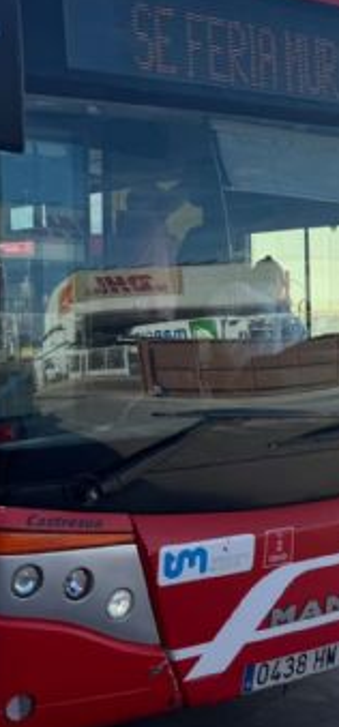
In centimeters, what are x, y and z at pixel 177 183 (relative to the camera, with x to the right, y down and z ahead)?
(3, -60, 370)

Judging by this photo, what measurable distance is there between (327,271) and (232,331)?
592mm

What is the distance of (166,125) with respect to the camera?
365cm

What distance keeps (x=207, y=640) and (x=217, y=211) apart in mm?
1430

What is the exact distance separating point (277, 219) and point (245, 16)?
2.38 ft

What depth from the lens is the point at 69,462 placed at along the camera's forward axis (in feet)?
11.1

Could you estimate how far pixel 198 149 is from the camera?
3.71 metres

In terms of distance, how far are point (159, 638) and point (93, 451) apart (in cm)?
64

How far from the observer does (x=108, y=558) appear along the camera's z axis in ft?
11.2

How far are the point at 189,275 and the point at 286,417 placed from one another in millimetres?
584

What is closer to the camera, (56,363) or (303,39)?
(56,363)

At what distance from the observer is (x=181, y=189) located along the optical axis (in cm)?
372

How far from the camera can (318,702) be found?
199 inches

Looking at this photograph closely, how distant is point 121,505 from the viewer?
136 inches

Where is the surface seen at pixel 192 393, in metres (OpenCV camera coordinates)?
(0.07, 0.10, 3.64)

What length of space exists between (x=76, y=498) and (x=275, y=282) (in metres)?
1.13

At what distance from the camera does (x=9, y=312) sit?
333 centimetres

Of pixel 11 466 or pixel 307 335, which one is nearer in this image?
pixel 11 466

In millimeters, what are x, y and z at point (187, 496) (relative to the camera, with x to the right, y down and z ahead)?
(59, 426, 3573)

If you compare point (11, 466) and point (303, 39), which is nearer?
point (11, 466)

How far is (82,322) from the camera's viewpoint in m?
3.46
